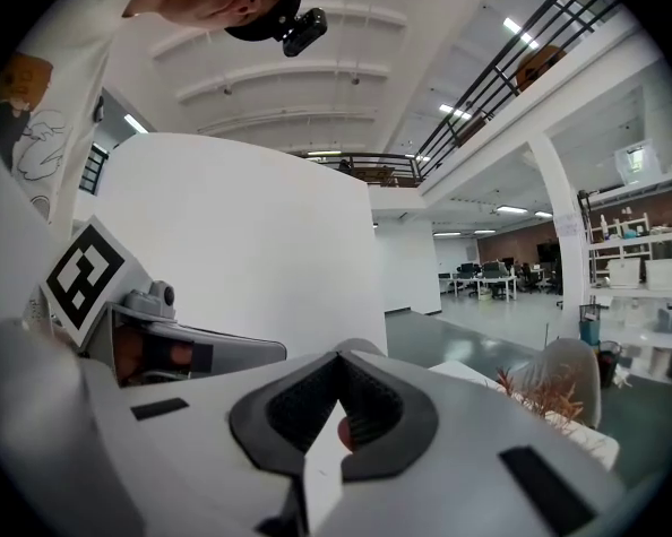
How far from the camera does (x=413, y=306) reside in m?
4.293

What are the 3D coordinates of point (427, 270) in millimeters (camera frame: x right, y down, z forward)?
(2531, 58, 4427)

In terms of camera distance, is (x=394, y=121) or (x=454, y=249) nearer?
(x=394, y=121)

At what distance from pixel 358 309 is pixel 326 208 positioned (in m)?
0.919

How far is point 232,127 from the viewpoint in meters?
4.144

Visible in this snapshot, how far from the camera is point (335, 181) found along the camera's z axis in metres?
1.518

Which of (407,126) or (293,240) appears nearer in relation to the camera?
(293,240)

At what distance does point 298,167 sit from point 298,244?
78.3cm

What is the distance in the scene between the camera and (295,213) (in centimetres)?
143.3

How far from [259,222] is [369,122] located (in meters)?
6.081

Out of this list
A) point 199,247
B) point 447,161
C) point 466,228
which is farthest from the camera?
point 466,228

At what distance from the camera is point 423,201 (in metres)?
3.199

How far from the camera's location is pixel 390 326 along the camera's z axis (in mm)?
3362

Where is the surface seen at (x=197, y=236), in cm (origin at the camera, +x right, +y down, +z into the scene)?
(-128.4, -29.9, 131.3)

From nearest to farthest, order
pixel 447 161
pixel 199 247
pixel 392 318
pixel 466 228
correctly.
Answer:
pixel 199 247
pixel 447 161
pixel 392 318
pixel 466 228

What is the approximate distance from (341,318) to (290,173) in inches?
55.43

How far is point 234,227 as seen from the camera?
136.7 cm

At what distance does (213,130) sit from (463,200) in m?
7.822

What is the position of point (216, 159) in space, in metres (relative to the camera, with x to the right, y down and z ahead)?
(-1.249, -1.149, 1.398)

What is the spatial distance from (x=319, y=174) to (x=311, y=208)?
0.376m

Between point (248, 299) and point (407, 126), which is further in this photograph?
point (407, 126)

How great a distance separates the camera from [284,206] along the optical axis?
143.0 cm

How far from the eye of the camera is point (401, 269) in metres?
4.422
